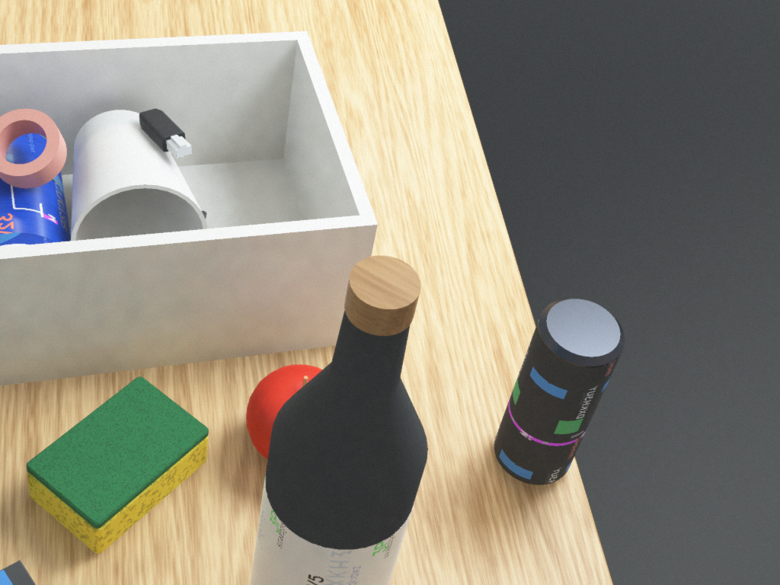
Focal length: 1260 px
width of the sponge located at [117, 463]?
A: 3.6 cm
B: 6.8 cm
B: 6.8 cm

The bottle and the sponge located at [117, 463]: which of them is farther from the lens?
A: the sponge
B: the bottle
A: the sponge

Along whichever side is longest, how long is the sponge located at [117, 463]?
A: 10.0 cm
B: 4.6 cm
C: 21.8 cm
A: 10.0 cm

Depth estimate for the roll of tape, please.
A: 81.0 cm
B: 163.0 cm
A: 81.0 cm

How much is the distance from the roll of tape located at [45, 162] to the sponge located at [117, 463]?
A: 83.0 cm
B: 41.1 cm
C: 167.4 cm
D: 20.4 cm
D: 20.4 cm

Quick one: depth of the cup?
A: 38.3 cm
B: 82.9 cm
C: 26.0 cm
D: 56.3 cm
B: 82.9 cm

